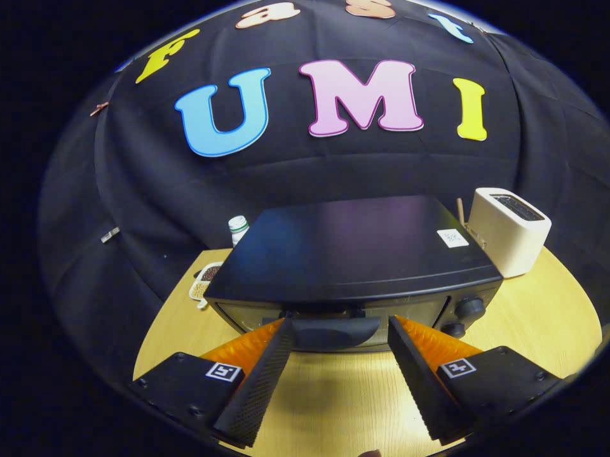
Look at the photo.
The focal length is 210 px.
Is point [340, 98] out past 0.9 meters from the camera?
No

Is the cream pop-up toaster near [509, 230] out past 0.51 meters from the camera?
No

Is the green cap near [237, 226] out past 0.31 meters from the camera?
Yes

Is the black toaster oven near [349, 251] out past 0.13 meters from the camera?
Yes

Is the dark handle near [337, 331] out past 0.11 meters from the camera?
Yes

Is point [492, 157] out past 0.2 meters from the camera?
Yes

